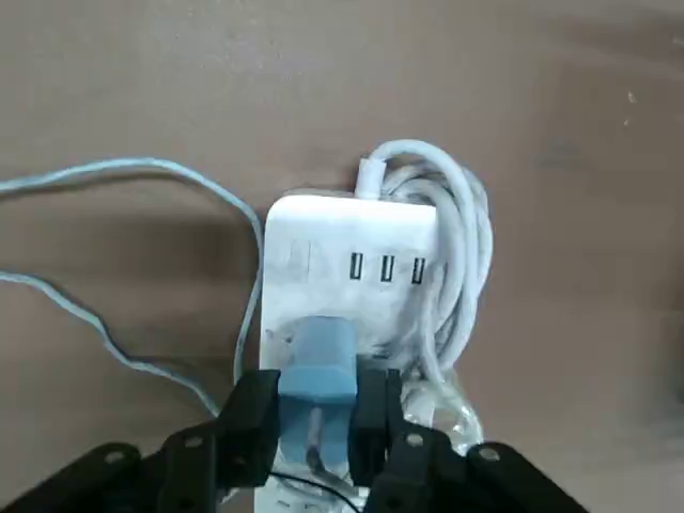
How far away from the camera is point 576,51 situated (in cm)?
21.9

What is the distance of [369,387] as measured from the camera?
0.13 meters

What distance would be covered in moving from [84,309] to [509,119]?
9.09 inches

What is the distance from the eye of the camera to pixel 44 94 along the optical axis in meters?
0.16

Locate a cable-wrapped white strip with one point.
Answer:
(305, 251)

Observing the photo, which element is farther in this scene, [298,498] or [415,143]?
[298,498]

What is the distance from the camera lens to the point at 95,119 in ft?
0.56

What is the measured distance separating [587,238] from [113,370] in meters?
0.28

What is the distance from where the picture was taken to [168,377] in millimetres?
207

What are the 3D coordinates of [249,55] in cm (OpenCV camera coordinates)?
(-4.2, -8.9, 17.8)

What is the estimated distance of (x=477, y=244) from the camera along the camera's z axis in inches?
6.67

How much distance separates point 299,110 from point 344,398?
12.9 centimetres

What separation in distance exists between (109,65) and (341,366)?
0.15 m

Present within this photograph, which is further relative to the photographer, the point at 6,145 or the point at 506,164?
the point at 506,164

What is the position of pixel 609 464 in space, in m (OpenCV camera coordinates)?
(0.209, 0.161, 0.323)

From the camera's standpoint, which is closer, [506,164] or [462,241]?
[462,241]

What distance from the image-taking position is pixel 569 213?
0.810 ft

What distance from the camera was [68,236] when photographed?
0.584 feet
